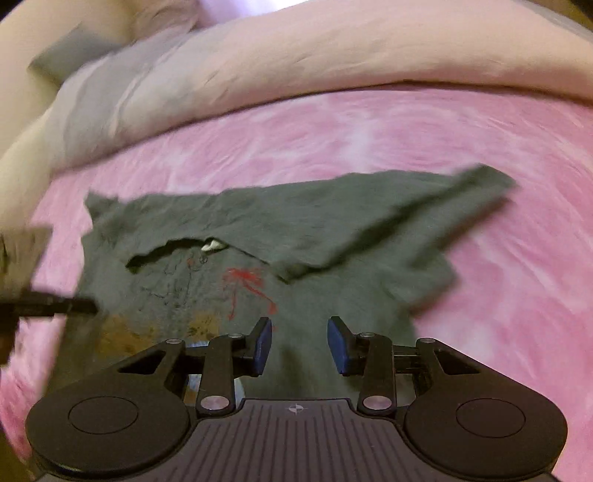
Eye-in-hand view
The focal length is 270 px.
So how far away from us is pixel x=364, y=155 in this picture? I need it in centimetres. 29.4 cm
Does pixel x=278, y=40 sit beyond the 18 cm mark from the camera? Yes
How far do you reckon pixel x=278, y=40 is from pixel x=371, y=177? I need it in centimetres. 33.3 cm
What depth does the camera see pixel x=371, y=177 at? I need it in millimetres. 260 mm
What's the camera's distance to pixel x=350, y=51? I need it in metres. 0.321 m
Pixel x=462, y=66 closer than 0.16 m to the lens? No
